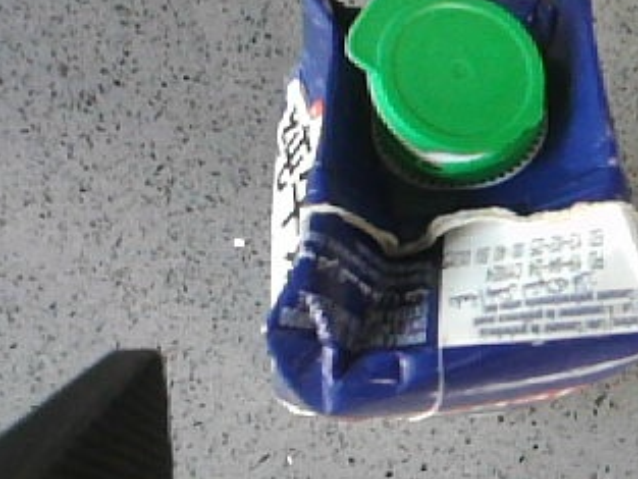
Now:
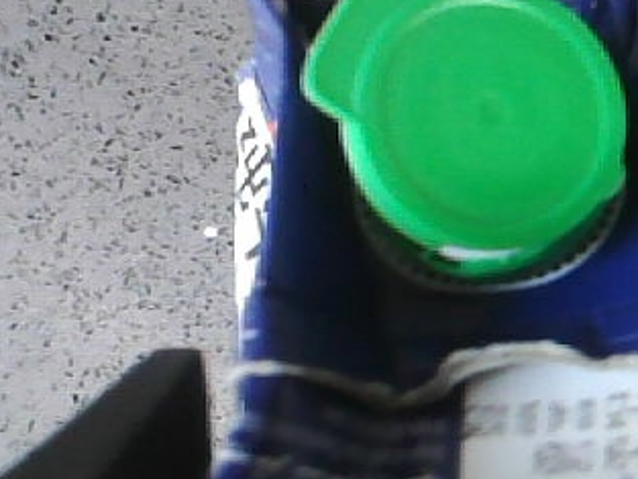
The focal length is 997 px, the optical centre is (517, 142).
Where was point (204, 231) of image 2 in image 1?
[234, 241]
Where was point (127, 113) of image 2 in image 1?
[176, 144]
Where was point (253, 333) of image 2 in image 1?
[314, 190]
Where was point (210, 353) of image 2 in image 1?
[232, 342]
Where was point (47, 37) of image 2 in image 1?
[116, 82]
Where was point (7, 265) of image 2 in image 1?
[71, 264]
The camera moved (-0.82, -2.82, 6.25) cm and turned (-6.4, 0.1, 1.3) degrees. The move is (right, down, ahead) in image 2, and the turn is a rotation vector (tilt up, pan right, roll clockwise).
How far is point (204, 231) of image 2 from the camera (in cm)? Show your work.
Same point in image 1: (234, 241)
Lens distortion: small
Corrected for the turn = (234, 241) rotated by (6.4, -0.1, -1.3) degrees = (235, 136)
Parallax in y = 136 − 231 = -95 px
Pixels from centre = 136 − 142 = -6 px
Depth = (focal length × move down − pixels from centre × move ahead) / parallax = (997 × (-2.82) − (-6) × 6.25) / (-95) = (-2811.54 − (-37.5)) / (-95) = -2774.04 / (-95) = 29.2 cm
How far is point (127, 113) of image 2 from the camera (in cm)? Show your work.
Same point in image 1: (176, 144)
Lens distortion: small
Corrected for the turn = (176, 144) rotated by (6.4, -0.1, -1.3) degrees = (171, 40)
Parallax in y = 40 − 113 = -73 px
Pixels from centre = 40 − 142 = -102 px
Depth = (focal length × move down − pixels from centre × move ahead) / parallax = (997 × (-2.82) − (-102) × 6.25) / (-73) = (-2811.54 − (-637.5)) / (-73) = -2174.04 / (-73) = 29.8 cm
